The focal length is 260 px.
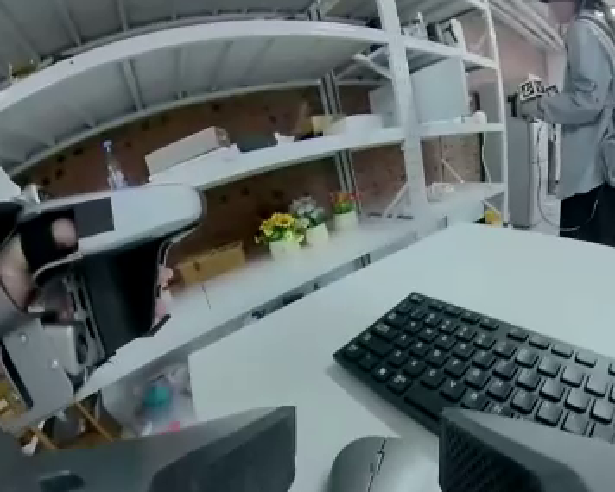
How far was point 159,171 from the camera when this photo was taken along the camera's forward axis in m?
0.787

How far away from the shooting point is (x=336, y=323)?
1.023 feet

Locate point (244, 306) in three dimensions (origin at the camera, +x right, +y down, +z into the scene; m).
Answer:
(-0.210, 0.194, 0.853)

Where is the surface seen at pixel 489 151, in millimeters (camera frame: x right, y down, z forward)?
(1745, -1005, 2134)

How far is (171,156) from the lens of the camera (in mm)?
767

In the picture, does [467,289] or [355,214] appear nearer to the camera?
[467,289]

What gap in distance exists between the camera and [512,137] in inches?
76.88

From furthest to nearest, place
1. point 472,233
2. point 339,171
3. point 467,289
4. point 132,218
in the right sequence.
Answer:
point 339,171, point 472,233, point 467,289, point 132,218

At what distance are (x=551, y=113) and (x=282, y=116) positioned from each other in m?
1.282

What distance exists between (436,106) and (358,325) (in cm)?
110.1

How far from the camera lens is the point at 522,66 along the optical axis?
244.3 cm

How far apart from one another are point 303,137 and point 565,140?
1.198 metres

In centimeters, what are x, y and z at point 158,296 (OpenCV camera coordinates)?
(-11.6, 3.6, 19.3)

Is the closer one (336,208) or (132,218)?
(132,218)

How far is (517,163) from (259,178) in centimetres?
236.5

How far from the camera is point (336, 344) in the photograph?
0.274m

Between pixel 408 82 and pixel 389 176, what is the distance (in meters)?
0.907

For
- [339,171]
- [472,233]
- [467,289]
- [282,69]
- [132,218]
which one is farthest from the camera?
[339,171]

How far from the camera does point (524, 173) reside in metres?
1.956

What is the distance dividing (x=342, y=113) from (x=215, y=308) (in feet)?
4.390

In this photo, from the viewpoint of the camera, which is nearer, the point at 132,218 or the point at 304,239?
the point at 132,218

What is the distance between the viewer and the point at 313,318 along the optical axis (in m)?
0.335

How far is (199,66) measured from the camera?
88.1cm
